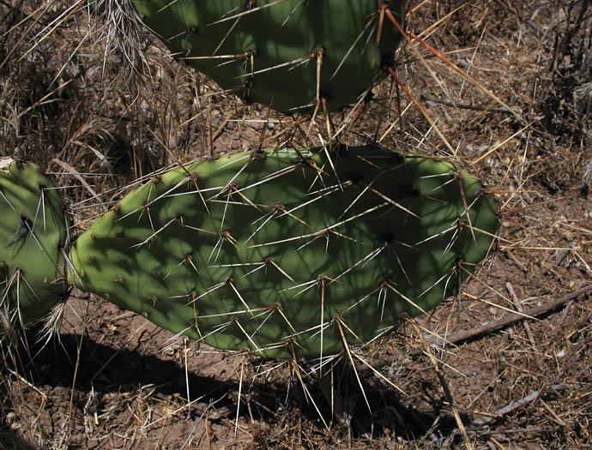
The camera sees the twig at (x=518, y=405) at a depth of 49.6 cm.
